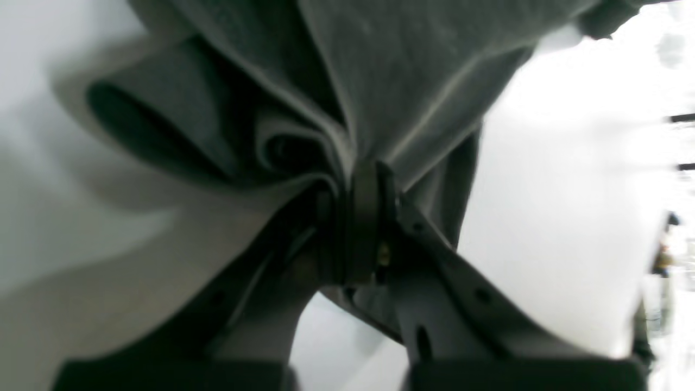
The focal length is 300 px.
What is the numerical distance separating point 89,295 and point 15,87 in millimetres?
58

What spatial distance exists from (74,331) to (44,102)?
0.205 ft

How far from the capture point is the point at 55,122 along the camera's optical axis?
0.255 ft

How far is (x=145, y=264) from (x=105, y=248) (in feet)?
0.037

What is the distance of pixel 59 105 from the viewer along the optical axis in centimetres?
7.8

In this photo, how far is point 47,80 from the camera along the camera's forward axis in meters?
0.076

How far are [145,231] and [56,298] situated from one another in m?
0.026

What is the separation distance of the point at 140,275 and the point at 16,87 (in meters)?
0.058

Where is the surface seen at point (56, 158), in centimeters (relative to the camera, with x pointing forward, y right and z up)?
(7.8, -8.0, 1.1)

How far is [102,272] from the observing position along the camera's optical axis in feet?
0.276

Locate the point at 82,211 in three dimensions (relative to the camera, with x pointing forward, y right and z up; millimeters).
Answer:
(81, -76, -4)

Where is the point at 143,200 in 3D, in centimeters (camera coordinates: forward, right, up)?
(8.9, -6.4, 0.0)

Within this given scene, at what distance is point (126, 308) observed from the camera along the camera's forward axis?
8.7cm

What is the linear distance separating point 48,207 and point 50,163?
0.012 meters

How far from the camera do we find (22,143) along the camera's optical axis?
0.074 m

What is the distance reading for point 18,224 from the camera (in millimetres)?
74

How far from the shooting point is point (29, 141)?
7.5cm

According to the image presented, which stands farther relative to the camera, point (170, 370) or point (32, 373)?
point (32, 373)

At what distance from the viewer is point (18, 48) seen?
0.237 ft

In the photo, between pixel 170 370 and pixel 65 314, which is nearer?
pixel 170 370
